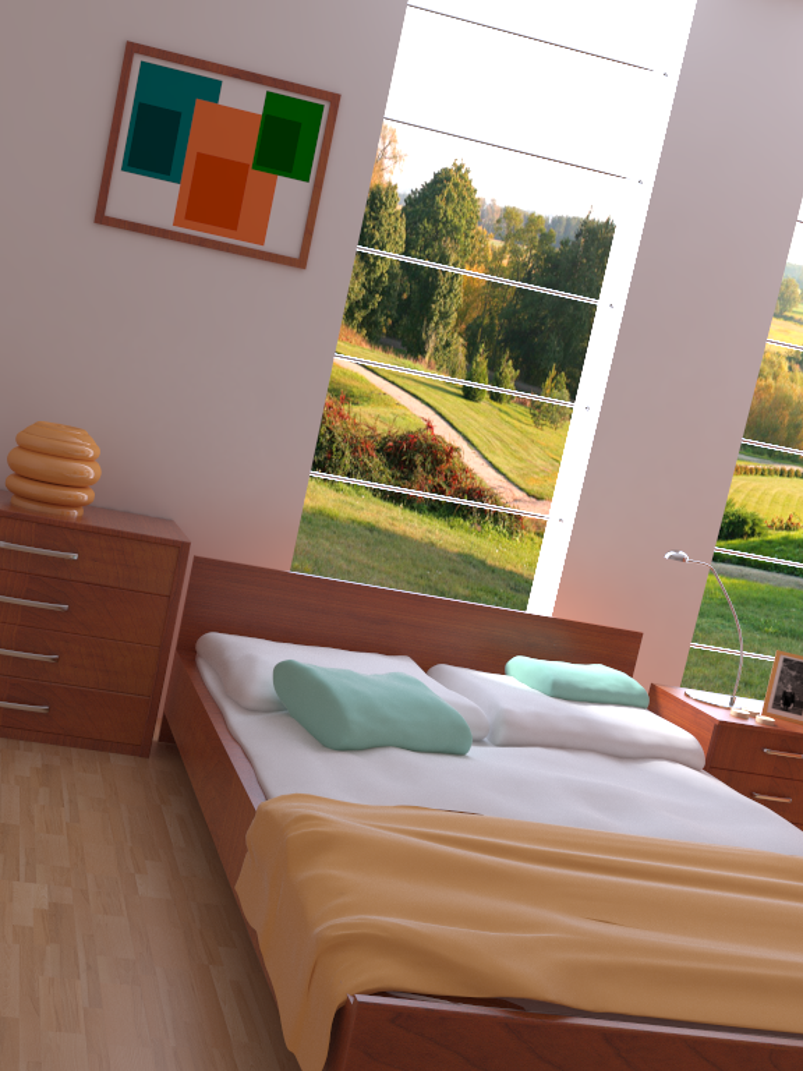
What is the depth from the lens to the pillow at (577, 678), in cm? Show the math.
Opposite edges: (507, 674), (644, 689)
Physical size across the view ≈ 39.8 cm
Size in the image = √((644 - 507)² + (689 - 674)²) = 138 px
Focal length ≈ 1240 px
Distance from the camera = focal length × physical size / size in the image = 1240 × 39.8 / 138 = 357.6 cm
